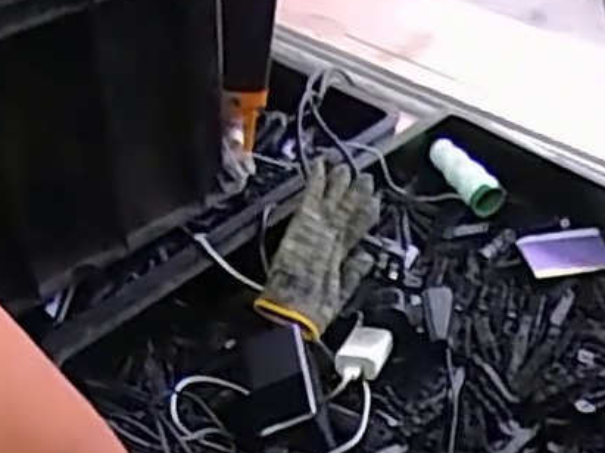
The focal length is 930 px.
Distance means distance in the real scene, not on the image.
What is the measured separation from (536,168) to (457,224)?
0.11 meters

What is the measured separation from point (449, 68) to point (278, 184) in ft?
2.66

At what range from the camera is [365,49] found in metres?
1.85

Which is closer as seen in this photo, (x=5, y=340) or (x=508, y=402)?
(x=5, y=340)

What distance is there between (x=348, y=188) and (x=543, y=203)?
247 millimetres

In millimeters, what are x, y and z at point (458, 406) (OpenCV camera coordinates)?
(140, 162, 827)

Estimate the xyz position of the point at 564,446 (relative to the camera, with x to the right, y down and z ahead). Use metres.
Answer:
(0.225, 0.189, 0.789)

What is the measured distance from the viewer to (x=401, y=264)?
94.5 centimetres

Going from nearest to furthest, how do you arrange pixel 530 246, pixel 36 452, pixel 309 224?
pixel 36 452 → pixel 309 224 → pixel 530 246

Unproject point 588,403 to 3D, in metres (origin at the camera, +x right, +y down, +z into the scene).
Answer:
(0.255, 0.158, 0.820)

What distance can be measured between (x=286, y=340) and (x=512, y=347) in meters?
0.22

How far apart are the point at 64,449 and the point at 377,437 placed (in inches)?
20.65

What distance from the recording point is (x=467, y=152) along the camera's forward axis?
1.07 m

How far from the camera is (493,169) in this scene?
41.91 inches

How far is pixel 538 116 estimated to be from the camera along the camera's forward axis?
169.6 cm

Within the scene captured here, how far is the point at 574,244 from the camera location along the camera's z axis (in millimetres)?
990

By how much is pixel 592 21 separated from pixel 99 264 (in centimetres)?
149.0

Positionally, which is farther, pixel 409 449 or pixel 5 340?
pixel 409 449

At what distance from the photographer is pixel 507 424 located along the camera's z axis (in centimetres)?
81.6

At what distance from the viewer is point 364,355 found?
853 mm

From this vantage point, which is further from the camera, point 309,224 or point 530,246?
point 530,246

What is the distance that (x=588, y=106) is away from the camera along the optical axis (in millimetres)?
1733

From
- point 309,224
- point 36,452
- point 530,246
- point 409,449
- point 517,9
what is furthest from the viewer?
point 517,9
